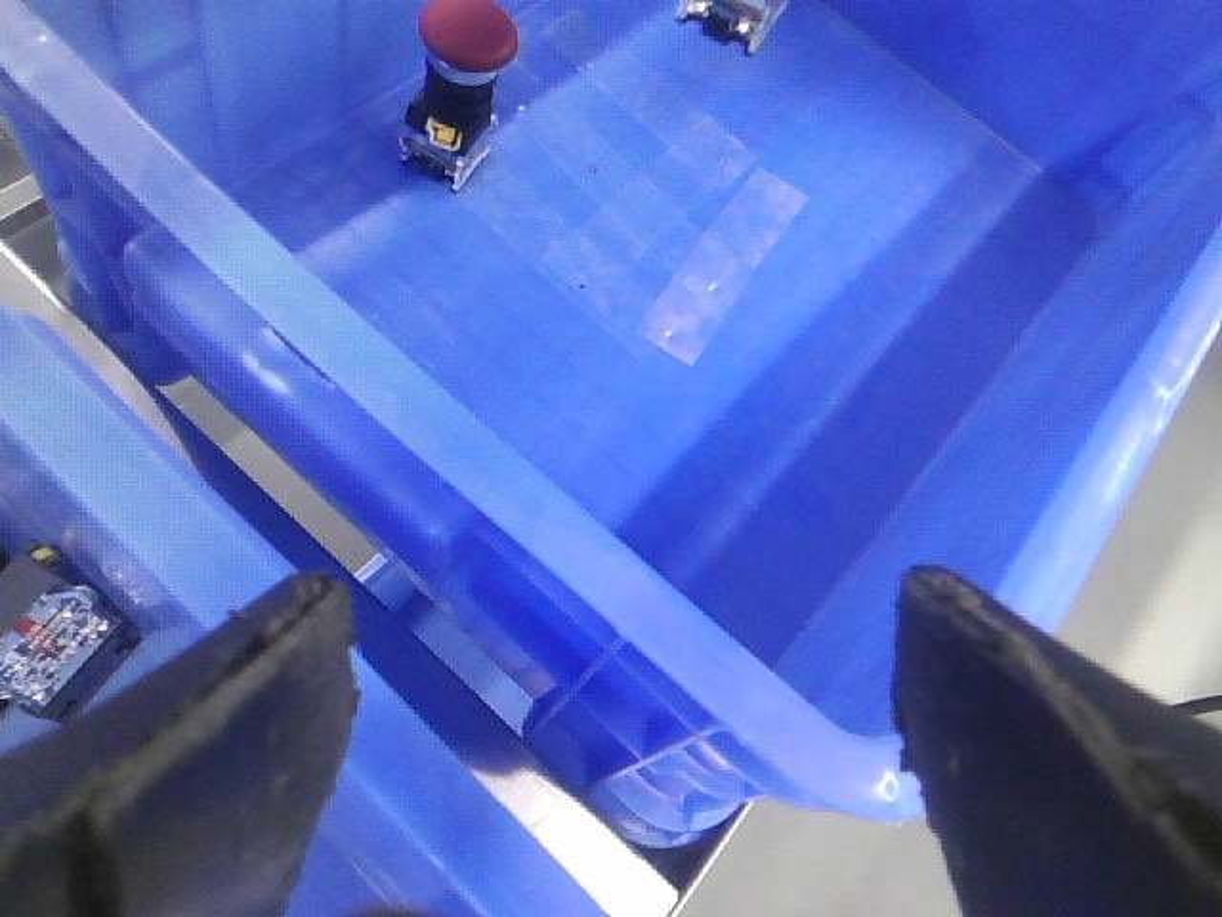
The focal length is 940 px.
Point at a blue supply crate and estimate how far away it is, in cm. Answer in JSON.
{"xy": [783, 325], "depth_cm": 43.4}
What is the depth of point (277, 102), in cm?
38.1
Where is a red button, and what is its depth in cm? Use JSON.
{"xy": [468, 33], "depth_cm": 36.7}
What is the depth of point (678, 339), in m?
0.416
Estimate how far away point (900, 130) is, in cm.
50.8
